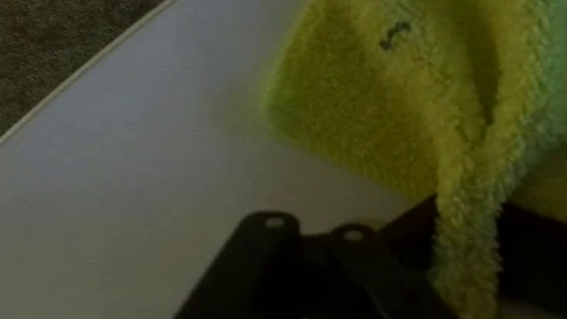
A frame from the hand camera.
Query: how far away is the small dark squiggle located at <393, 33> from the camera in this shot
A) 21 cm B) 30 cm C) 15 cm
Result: C
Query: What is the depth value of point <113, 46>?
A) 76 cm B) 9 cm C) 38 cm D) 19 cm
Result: D
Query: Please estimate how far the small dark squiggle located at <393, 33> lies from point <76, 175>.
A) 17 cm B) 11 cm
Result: B
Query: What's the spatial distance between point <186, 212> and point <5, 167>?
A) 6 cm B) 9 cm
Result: A
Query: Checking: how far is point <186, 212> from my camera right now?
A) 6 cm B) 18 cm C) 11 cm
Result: B
